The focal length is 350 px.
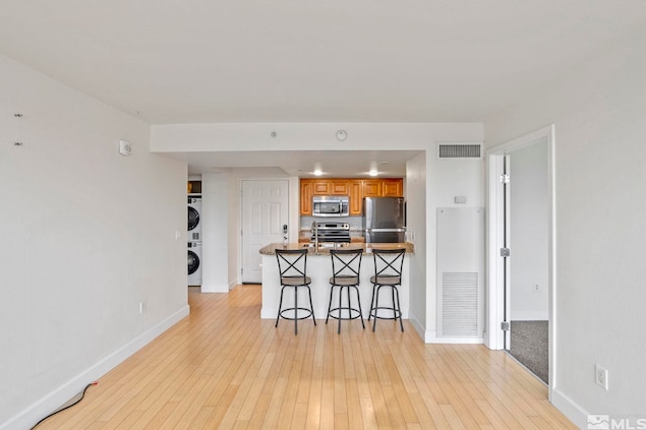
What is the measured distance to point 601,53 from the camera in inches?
82.9

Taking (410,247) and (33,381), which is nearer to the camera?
(33,381)

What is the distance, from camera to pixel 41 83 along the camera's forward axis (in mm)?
2483

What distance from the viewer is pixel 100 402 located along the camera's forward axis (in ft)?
8.68

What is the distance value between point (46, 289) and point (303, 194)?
202 inches

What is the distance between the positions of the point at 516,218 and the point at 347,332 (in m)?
2.58

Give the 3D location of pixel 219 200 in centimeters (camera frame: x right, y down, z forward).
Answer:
(-180, -25, 616)

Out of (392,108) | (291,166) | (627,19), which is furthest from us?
(291,166)

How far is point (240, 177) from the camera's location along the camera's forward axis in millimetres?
6694

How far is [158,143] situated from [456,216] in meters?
3.35

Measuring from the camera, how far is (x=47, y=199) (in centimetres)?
254

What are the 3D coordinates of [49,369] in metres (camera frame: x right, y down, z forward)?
(-1.95, 1.10, 2.54)

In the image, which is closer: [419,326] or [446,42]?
[446,42]

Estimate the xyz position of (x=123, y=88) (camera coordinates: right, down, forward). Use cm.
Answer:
(-157, -99, 279)

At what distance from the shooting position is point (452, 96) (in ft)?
9.70

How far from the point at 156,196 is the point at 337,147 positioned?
214 centimetres

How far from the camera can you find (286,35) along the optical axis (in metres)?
1.95

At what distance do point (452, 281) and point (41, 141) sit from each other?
3825 mm

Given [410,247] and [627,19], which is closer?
[627,19]

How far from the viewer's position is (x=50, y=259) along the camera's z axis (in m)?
2.56

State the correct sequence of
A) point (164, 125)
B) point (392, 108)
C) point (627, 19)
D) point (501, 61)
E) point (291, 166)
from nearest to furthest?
point (627, 19) → point (501, 61) → point (392, 108) → point (164, 125) → point (291, 166)

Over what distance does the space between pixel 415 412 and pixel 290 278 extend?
2.20 m

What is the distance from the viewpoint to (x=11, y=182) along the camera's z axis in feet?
7.42
